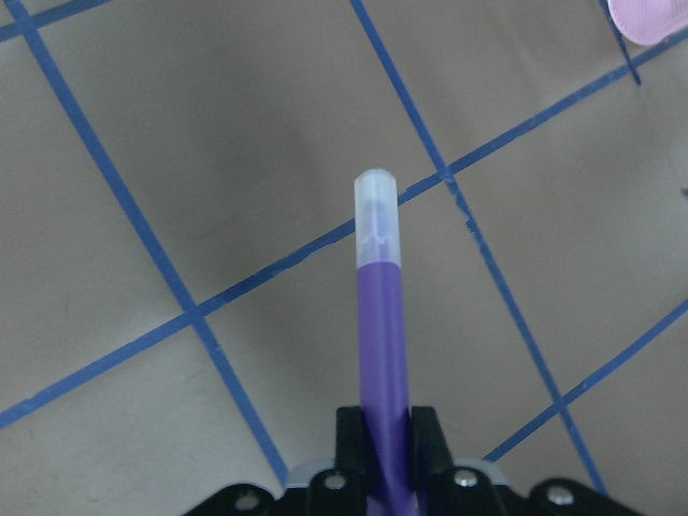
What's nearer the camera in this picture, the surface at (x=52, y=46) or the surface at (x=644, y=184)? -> The surface at (x=52, y=46)
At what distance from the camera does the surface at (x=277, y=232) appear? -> Approx. 396 mm
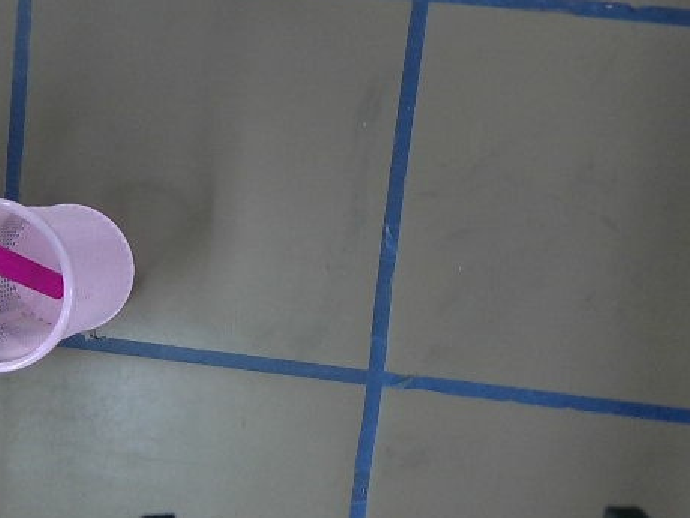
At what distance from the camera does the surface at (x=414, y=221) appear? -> Approx. 433 mm
